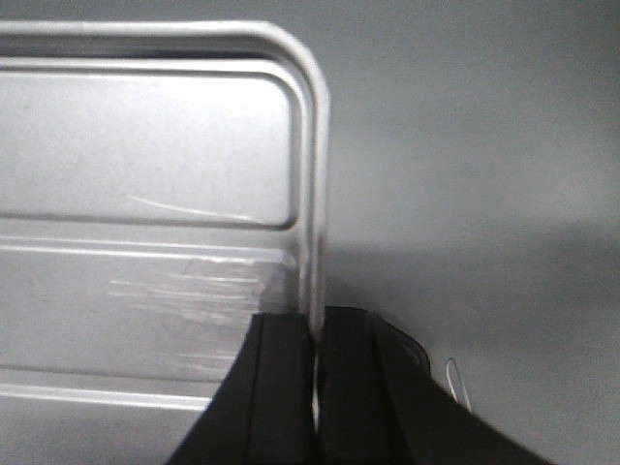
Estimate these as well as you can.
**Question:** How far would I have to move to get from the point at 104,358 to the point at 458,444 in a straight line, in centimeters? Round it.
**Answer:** 11 cm

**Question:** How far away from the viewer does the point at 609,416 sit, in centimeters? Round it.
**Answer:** 97 cm

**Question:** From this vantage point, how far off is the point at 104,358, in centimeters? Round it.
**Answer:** 14 cm

